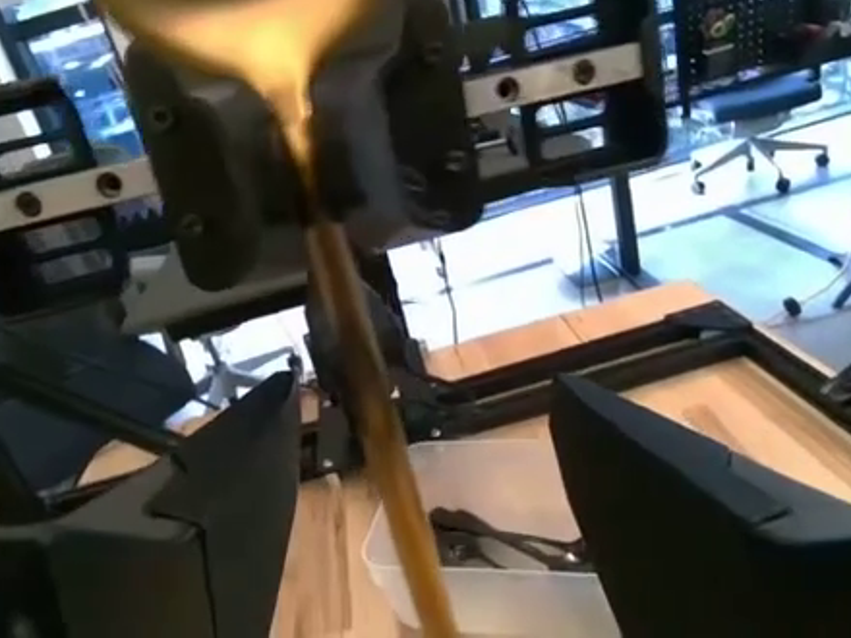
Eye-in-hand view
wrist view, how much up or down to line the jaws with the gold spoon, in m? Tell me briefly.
Jog 0.061 metres up.
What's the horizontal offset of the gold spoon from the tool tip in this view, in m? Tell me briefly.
Just about 0.027 metres to the left.
